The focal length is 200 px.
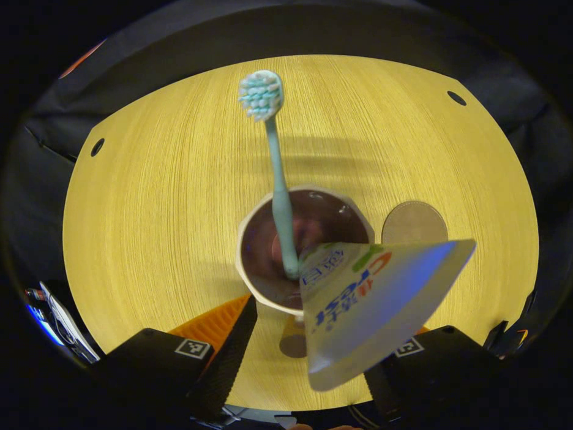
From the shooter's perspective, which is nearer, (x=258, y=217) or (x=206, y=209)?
(x=258, y=217)

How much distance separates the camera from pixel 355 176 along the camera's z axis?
0.762 feet

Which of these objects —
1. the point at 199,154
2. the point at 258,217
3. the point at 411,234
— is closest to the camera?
the point at 258,217

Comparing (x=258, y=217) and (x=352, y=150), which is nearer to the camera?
(x=258, y=217)

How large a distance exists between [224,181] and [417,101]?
1.247 feet

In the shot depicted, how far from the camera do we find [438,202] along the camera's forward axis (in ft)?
0.707

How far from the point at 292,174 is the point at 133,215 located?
267mm

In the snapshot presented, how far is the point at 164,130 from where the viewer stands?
0.279 metres

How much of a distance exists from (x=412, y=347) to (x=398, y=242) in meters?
0.184

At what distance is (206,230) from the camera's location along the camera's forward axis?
0.237m

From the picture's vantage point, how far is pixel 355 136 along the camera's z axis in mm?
243

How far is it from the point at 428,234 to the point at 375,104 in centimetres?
24.7

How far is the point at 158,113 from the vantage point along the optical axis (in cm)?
29.4

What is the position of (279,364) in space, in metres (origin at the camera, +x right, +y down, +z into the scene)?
(-0.015, 0.232, 0.194)

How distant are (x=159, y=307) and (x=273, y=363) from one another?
19.2 centimetres

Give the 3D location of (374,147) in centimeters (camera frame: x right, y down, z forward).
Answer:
(12.1, -10.7, 23.7)

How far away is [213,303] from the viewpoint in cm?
21.8

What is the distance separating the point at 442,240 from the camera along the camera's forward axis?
0.675ft

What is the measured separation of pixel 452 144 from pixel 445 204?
0.139 meters

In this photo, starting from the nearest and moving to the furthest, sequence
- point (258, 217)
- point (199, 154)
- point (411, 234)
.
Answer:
1. point (258, 217)
2. point (411, 234)
3. point (199, 154)

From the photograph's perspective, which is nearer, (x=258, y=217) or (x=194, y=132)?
(x=258, y=217)

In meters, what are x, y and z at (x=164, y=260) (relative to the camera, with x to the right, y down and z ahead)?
(-0.174, 0.070, 0.234)

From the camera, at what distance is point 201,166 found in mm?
255
